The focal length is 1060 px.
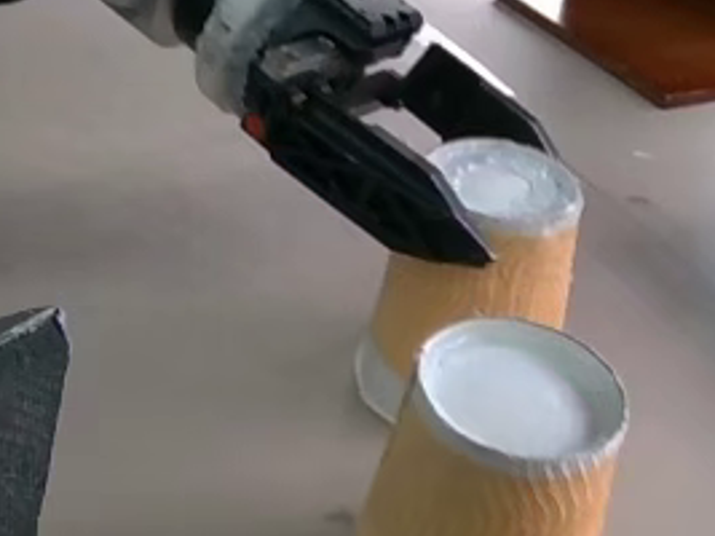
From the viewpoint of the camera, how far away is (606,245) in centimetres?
46.6

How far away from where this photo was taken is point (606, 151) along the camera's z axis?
0.54 meters

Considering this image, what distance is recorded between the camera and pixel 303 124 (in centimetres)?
31.5

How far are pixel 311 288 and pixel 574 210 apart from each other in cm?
12.5

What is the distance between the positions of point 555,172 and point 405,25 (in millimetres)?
68

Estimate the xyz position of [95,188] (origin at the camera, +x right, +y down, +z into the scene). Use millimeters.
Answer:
(-112, -34, 448)

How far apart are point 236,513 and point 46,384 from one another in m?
0.23

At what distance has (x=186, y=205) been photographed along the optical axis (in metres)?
0.45

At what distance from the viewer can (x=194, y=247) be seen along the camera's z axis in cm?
42.3

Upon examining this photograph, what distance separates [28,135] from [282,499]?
0.24 meters

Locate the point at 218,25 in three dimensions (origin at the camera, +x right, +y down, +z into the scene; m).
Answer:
(-0.045, -0.078, 0.333)

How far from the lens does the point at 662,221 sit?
0.49 metres

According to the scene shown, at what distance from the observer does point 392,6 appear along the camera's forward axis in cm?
34.1

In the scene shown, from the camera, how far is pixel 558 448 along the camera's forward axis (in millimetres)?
246

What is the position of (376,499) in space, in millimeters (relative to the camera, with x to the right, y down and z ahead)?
(5, 59, 271)

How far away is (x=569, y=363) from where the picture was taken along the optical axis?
26.8 centimetres

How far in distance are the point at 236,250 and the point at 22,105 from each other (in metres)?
0.15
